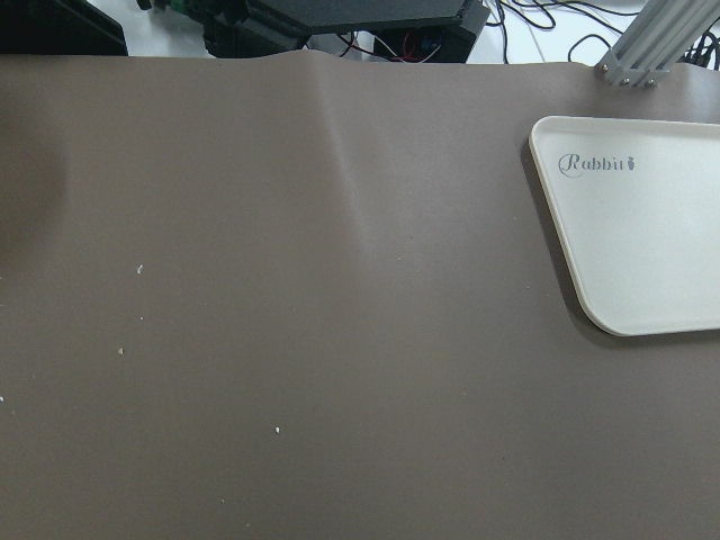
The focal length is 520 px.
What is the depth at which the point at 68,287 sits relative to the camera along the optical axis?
1.151 feet

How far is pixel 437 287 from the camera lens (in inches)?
16.12

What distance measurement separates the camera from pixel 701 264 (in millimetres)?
474

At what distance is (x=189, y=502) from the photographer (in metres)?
0.312

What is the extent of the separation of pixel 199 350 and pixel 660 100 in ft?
1.769

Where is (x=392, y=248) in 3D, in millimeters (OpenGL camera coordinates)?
(25, 20, -416)

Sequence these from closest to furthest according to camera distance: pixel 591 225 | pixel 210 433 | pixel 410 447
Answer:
pixel 210 433 → pixel 410 447 → pixel 591 225

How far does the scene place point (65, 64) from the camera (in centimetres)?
42.7

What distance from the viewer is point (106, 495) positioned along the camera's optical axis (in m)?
0.304

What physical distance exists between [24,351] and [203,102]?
235 mm

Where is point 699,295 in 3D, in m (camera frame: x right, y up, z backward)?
(0.298, -0.020, -0.459)

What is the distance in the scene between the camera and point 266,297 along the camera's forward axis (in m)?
0.376

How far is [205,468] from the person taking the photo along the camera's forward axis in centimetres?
32.1

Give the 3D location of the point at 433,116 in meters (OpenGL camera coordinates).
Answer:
(0.068, 0.146, -0.486)

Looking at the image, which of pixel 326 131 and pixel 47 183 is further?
pixel 326 131

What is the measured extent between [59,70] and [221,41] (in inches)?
6.25

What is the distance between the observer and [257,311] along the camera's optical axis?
37.1 cm

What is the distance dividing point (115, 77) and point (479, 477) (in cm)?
42.0

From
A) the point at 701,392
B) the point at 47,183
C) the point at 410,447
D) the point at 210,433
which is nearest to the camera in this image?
the point at 210,433

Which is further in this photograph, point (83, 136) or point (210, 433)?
point (83, 136)

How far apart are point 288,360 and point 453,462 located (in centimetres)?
13.2

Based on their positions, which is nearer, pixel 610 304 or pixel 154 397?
pixel 154 397

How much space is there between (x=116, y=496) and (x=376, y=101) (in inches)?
14.61
